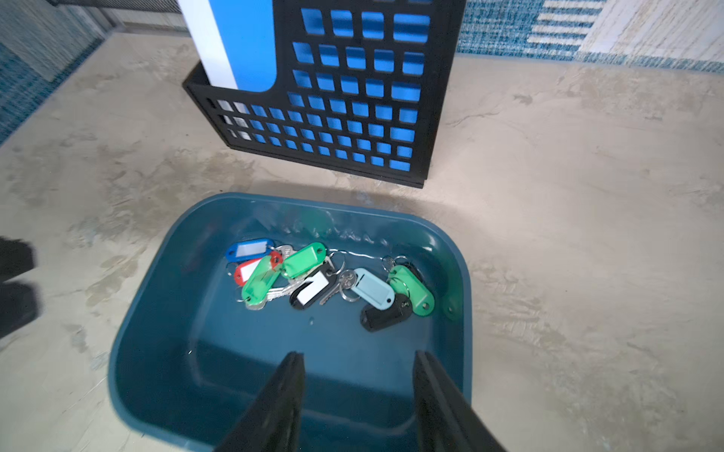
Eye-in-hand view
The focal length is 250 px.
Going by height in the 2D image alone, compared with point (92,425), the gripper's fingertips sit higher.
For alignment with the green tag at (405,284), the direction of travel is right.
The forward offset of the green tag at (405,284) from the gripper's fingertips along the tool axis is 4.9 inches.
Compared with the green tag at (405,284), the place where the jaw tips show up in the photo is lower.
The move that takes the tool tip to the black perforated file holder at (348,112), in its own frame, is 0.4 inches to the left, 2.7 inches up and 7.2 inches forward.
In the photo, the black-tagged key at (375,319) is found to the right of the gripper.
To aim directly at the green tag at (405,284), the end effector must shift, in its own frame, down.
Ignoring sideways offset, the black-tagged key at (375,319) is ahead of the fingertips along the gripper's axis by 4.3 inches.
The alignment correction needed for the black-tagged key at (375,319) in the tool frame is 0.6 inches to the right and 3.5 inches down.
